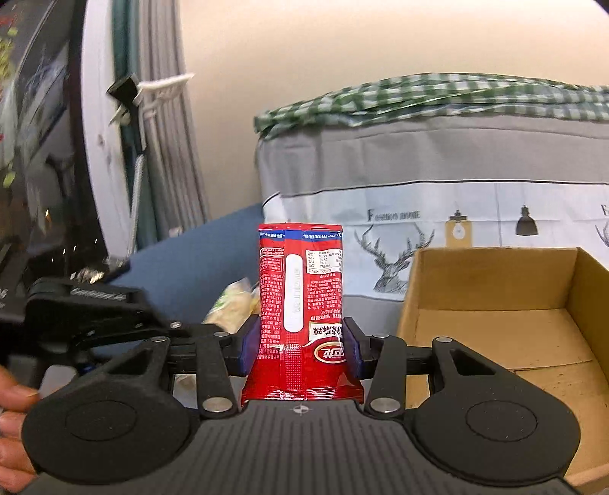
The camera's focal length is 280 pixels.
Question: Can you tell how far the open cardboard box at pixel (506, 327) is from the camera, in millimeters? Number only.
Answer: 323

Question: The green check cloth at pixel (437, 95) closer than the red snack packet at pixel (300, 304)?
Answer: No.

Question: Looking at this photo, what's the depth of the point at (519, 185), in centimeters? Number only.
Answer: 49

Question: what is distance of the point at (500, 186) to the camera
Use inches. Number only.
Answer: 20

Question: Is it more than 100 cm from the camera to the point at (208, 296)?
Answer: No.

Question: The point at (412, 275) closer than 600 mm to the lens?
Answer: Yes.

